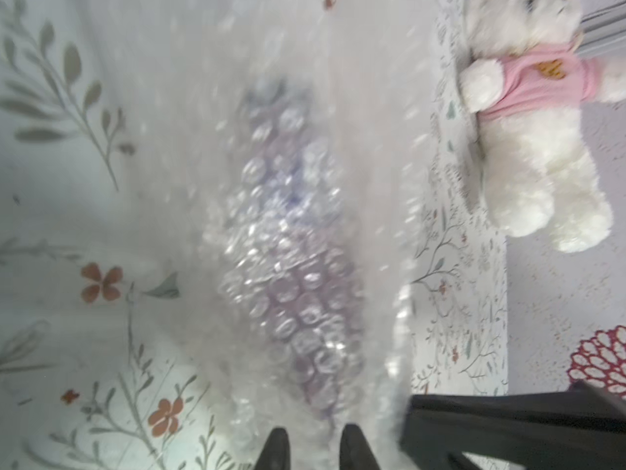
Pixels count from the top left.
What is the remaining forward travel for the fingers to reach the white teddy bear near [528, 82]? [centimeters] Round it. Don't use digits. thirty-five centimetres
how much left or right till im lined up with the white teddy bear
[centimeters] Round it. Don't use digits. twenty-four centimetres right
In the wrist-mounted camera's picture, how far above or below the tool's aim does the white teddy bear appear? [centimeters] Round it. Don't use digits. eight centimetres up
